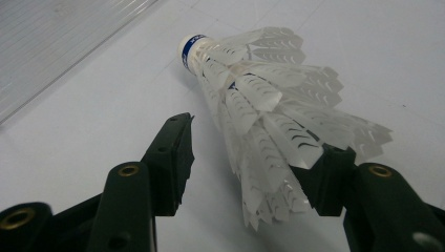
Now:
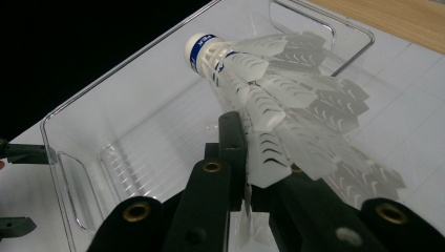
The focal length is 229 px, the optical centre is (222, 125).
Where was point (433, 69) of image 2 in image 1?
out of view
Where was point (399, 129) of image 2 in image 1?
out of view
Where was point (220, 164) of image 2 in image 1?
on the gripper
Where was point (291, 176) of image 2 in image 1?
on the gripper
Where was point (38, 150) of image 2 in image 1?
moved
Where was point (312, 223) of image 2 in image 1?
on the gripper
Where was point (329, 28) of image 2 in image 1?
out of view
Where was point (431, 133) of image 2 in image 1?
out of view
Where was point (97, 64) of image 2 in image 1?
out of view
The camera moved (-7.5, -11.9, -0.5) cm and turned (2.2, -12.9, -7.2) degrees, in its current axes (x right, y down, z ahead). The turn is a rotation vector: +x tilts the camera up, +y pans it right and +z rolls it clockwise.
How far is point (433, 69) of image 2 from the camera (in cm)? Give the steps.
In image 1: out of view, so can't triangulate
Depth: about 22.5 cm
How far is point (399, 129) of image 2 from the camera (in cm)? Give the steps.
In image 1: out of view, so can't triangulate
Depth: about 20.5 cm
